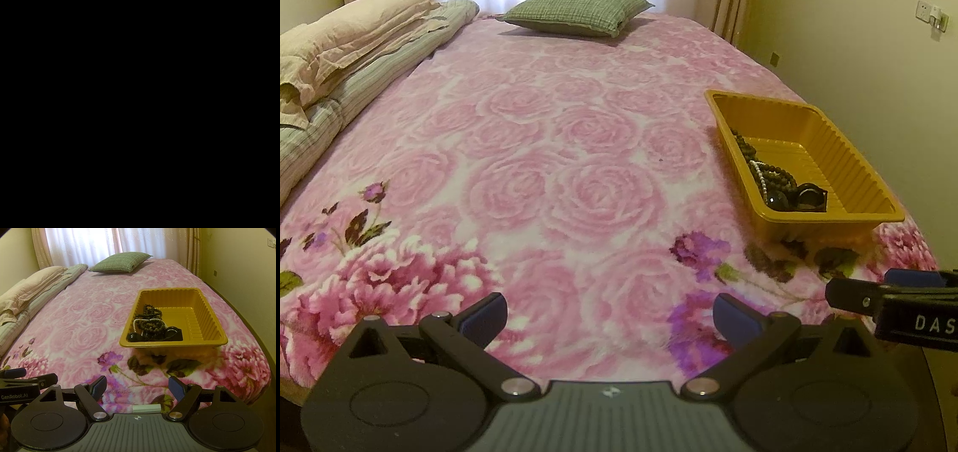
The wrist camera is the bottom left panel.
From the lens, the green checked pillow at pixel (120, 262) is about 81.1 centimeters away.
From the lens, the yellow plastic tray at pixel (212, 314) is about 25.7 centimeters away.
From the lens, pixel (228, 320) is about 33.7 centimeters away.
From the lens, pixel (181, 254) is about 149.7 centimeters away.
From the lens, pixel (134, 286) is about 63.0 centimeters away.
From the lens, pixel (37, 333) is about 43.3 centimeters away.
